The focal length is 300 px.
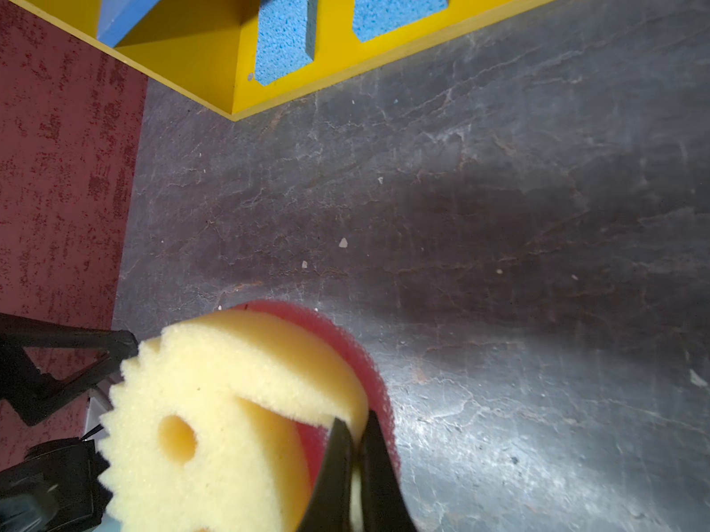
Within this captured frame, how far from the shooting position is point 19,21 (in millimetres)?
459

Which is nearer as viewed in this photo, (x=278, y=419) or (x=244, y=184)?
(x=278, y=419)

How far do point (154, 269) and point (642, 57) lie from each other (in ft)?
1.87

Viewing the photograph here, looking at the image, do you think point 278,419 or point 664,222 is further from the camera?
point 664,222

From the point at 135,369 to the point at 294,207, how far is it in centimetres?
21.0

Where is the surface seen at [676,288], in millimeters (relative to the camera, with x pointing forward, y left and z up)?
(147, -156, -10)

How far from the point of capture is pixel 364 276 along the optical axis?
0.25m

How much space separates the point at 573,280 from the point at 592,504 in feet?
0.35

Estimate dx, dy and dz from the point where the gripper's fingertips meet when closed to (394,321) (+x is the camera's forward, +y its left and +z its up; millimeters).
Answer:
(134, -32, 9)

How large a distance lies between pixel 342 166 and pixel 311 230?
63mm

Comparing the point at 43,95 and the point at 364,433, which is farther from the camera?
the point at 43,95

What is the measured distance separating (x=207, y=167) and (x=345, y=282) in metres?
0.28

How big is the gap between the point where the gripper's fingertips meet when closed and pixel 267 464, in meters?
0.03

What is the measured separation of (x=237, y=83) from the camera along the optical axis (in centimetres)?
35.6

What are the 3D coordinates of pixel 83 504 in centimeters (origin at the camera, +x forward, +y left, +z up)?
(27.6, 24.9, -20.5)

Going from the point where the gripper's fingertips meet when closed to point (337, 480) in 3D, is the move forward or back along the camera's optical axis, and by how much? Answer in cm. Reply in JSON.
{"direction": "back", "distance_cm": 2.8}

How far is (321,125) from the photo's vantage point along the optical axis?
28.9cm

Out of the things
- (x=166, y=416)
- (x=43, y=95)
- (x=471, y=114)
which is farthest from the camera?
(x=43, y=95)

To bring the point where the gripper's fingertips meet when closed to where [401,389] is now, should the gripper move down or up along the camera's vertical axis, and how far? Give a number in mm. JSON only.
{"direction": "down", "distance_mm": 37}

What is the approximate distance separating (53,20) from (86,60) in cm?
42.5

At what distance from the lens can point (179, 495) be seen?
4.21 inches

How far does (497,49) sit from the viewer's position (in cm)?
20.2

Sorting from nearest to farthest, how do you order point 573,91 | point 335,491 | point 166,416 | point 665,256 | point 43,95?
point 335,491 < point 166,416 < point 665,256 < point 573,91 < point 43,95

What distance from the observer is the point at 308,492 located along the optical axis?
86 millimetres

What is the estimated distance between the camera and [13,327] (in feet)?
0.54

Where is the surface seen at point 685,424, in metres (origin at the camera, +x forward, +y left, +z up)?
(0.143, -0.153, -0.069)

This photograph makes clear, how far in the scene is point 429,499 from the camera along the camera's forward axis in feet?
0.67
